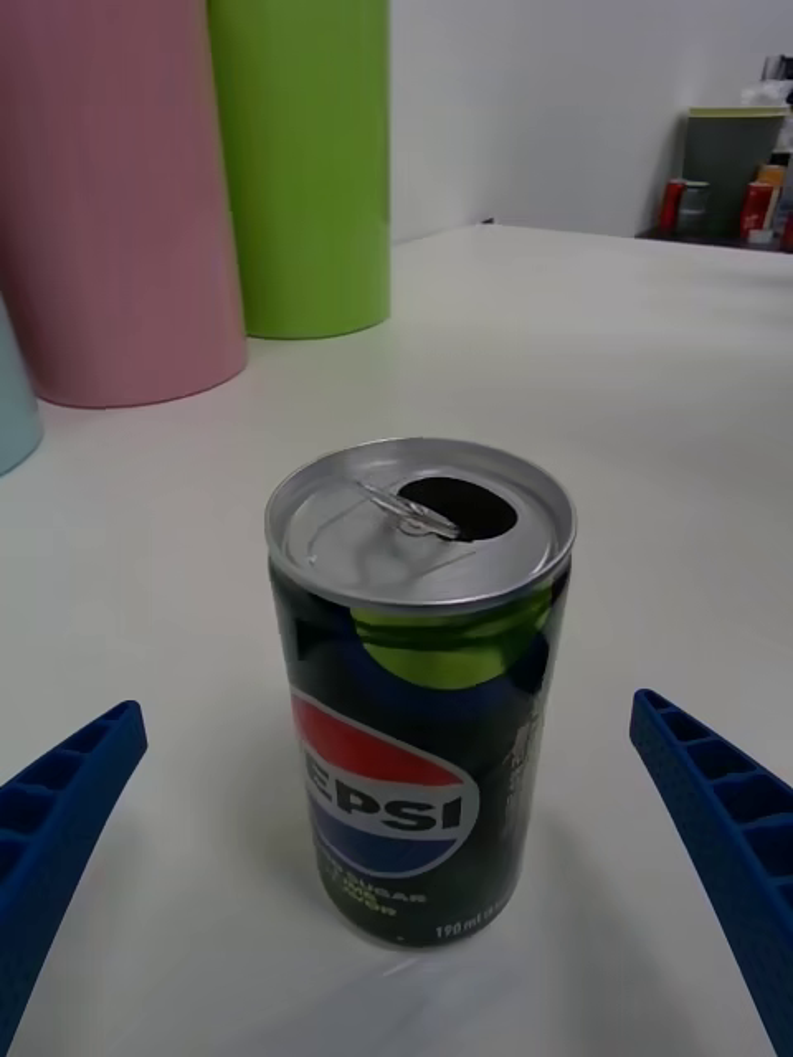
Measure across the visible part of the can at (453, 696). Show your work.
True size ≈ 4.6 cm
Edge pixels: (288, 676), (544, 708)
Size in pixels = √((544 - 288)² + (708 - 676)²) = 258 px
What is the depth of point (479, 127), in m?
0.86
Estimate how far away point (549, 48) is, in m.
0.92
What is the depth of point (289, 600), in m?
0.10
